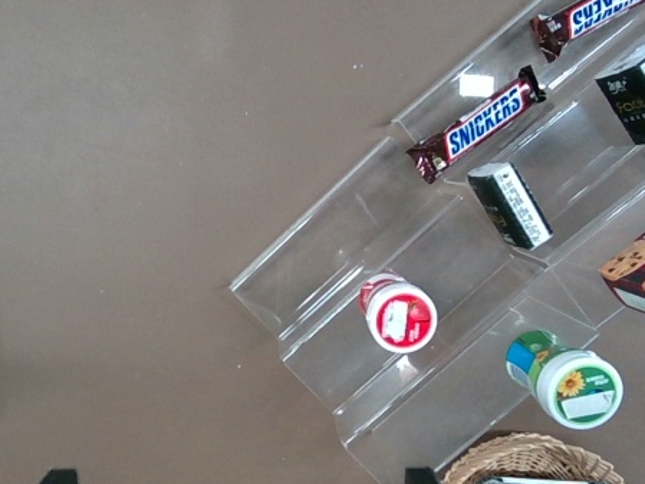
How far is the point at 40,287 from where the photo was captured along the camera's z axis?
59.8 cm

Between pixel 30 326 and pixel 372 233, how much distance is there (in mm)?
386

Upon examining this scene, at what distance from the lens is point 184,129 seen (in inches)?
23.19

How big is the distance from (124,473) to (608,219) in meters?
0.565

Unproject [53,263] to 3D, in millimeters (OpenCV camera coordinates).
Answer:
(-290, 23, 597)

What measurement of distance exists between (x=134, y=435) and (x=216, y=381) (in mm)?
114

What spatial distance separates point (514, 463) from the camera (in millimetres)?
610

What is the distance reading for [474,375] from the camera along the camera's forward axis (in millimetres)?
518

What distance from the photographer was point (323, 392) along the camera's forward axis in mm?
588

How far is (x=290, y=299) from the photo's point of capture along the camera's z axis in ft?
2.003

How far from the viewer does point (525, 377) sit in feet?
1.410

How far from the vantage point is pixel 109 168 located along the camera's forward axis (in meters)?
0.589

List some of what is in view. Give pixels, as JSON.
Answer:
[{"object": "shelf", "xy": [417, 282]}]

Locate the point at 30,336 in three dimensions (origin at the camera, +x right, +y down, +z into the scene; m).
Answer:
(-0.321, 0.104, 0.603)

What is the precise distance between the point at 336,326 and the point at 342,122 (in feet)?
0.688
